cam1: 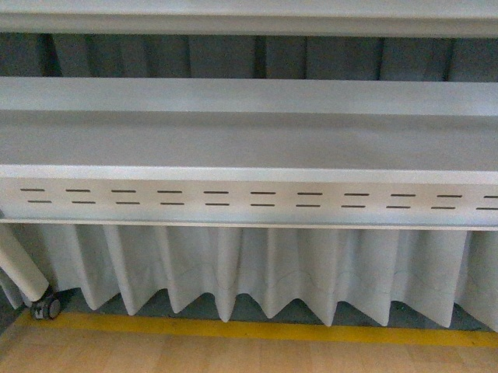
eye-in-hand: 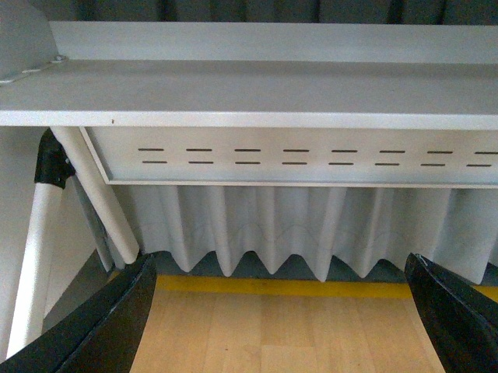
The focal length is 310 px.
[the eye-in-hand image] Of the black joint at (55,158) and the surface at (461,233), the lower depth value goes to the black joint at (55,158).
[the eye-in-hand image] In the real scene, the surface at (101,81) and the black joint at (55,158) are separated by 0.16 metres, point to point.
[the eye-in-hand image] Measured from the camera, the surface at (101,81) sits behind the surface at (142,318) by 0.38 metres.
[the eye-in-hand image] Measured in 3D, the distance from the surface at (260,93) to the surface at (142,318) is 0.38 metres.
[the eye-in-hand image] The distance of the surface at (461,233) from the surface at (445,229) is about 0.03 metres.
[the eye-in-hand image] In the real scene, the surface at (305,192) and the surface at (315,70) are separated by 0.29 metres, point to point.
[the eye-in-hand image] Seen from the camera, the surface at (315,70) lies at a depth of 0.53 metres.
